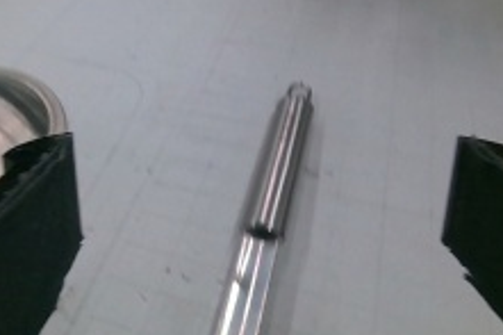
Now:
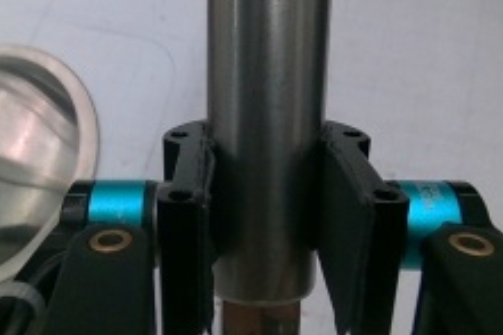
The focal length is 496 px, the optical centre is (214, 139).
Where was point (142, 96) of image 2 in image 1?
[110, 109]
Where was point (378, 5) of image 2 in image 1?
[315, 61]
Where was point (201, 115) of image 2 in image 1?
[163, 124]
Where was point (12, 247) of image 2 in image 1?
out of view
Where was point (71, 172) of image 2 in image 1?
hidden
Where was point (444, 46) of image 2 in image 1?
[369, 89]
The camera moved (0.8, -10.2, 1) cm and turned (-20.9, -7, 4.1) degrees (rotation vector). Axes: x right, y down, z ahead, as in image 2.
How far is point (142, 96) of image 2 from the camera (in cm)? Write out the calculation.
In image 1: (110, 109)
Lens distortion: small
Corrected for the turn = (110, 109) rotated by (20.9, 7, -4.1) degrees = (157, -77)
Parallax in y = -77 - 96 = -173 px
Pixels from centre = -77 - 139 = -216 px
Depth = (focal length · move down - pixels from centre · move ahead) / parallax = (496 · (-10.2) - (-216) · 1) / (-173) = (-5059.2 - (-216)) / (-173) = -4843.2 / (-173) = 28.0 cm
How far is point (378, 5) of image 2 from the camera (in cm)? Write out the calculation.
In image 1: (315, 61)
Lens distortion: small
Corrected for the turn = (315, 61) rotated by (20.9, 7, -4.1) degrees = (386, -164)
Parallax in y = -164 - 5 = -169 px
Pixels from centre = -164 - 139 = -303 px
Depth = (focal length · move down - pixels from centre · move ahead) / parallax = (496 · (-10.2) - (-303) · 1) / (-169) = (-5059.2 - (-303)) / (-169) = -4756.2 / (-169) = 28.1 cm
